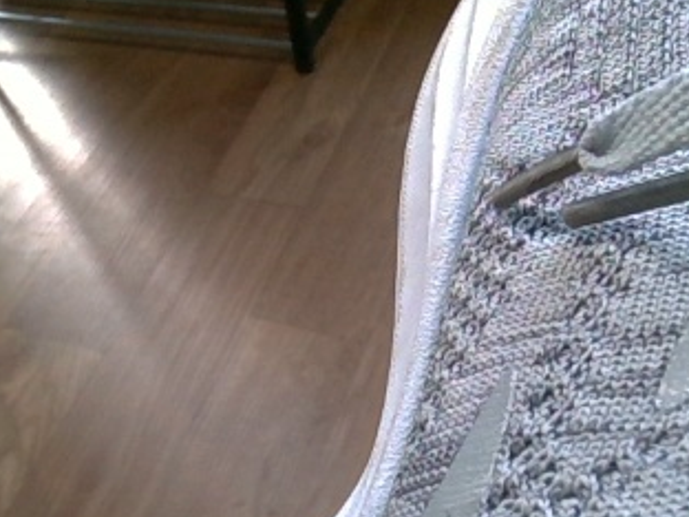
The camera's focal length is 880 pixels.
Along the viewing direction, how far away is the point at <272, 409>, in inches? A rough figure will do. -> 28 in.
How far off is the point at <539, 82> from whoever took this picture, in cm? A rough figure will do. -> Roughly 12 cm.
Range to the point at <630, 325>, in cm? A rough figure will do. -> Estimated at 8 cm.
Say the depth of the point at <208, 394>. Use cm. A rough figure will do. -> Somewhere near 73 cm.
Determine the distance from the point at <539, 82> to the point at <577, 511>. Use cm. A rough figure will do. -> Estimated: 6 cm.
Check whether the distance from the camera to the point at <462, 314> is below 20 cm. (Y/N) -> Y
